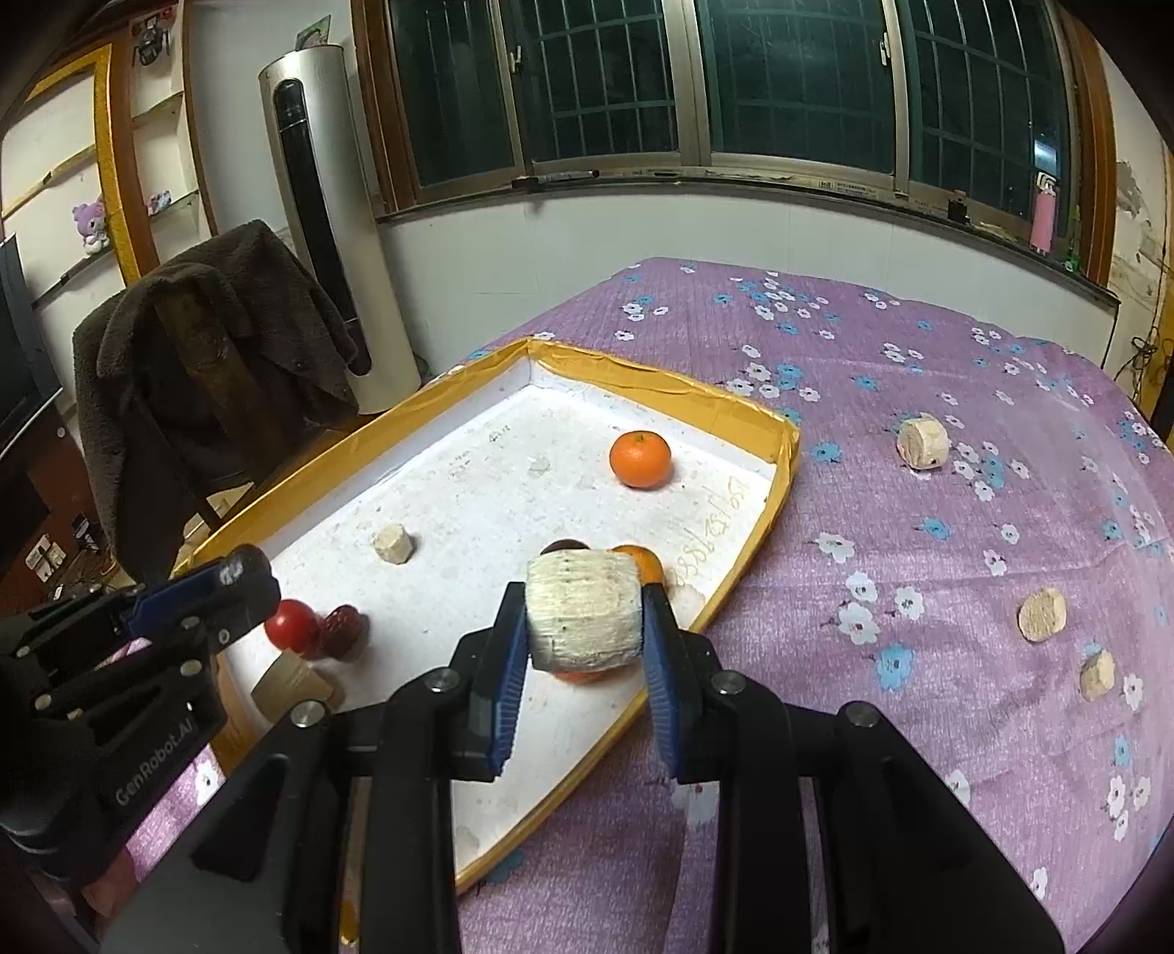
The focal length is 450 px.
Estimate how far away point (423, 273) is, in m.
1.691
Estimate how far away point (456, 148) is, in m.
1.383
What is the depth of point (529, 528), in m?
0.242
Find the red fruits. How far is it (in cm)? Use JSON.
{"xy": [316, 626], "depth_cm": 18.2}
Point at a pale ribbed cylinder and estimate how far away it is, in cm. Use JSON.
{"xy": [585, 613], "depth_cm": 9.9}
